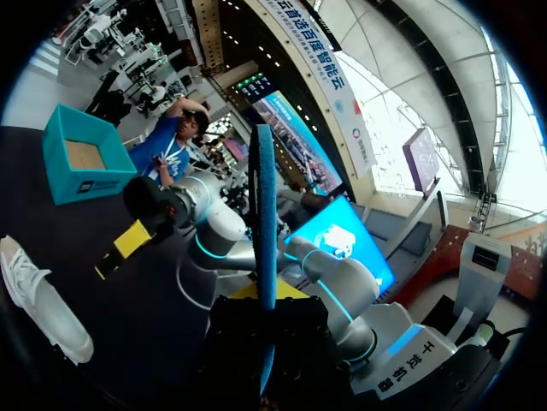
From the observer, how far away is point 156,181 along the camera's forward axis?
115.8 cm

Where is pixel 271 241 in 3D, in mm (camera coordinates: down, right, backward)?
(13, 0, -74)

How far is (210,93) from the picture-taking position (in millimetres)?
6580

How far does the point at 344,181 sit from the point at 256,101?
5241 millimetres

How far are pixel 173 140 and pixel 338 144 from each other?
22.661ft

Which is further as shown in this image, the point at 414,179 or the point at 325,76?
the point at 325,76

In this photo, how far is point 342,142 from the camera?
6703mm

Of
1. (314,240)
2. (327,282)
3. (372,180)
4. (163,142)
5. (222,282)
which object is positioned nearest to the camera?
(327,282)

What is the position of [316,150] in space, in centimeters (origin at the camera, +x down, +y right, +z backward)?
(-257.7, 193.7, -739.7)

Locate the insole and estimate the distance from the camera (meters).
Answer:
(266, 206), 0.071 meters

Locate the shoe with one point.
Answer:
(43, 300)

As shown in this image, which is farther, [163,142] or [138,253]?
[163,142]

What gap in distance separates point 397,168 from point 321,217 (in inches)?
263.19

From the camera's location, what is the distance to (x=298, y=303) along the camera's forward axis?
0.280 feet

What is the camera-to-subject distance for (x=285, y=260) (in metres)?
0.568

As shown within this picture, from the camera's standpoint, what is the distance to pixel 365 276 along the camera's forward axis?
0.981 feet

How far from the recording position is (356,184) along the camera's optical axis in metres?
7.420

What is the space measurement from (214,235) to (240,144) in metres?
7.232

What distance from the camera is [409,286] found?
5.390ft
